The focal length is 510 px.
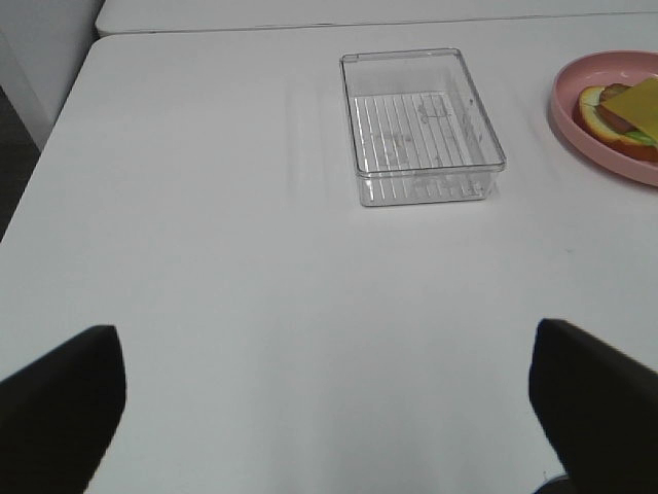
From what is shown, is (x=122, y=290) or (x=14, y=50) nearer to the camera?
(x=122, y=290)

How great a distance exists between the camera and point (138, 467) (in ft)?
1.09

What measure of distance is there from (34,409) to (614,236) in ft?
1.56

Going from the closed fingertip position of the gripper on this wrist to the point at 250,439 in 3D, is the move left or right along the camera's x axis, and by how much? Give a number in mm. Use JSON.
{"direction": "left", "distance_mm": 51}

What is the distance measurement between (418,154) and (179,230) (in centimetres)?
25.0

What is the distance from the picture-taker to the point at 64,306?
413mm

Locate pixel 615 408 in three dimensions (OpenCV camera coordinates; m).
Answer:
(0.051, 0.033, 0.091)

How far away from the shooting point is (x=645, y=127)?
49.9 cm

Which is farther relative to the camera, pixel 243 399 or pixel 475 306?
pixel 475 306

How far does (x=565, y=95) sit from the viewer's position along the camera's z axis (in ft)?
1.87

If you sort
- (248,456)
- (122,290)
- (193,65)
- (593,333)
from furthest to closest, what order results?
(193,65) → (122,290) → (593,333) → (248,456)

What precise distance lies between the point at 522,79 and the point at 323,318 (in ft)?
1.30

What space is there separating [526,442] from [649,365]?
0.380ft

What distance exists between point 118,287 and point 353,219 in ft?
0.69

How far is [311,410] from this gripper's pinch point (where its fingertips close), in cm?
25.4

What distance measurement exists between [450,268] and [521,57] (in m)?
0.35

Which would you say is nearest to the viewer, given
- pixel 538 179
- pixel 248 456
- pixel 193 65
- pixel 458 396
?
pixel 248 456

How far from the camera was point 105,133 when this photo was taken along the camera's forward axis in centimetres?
55.2

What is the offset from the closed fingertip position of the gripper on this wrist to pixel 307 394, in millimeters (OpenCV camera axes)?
(-13, 89, 241)

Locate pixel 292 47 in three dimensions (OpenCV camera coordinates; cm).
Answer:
(-4.5, -22.8, 65.8)

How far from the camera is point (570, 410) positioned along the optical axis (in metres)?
0.10

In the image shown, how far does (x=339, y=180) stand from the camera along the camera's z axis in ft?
1.65

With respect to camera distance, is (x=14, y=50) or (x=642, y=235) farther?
(x=14, y=50)

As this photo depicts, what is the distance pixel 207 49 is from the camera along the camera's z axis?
0.66 meters

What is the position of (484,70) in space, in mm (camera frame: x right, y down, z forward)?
(192, -187, 621)

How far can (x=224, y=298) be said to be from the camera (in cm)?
41.5

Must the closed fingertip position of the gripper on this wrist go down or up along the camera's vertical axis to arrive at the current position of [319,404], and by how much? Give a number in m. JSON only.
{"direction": "down", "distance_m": 0.095}
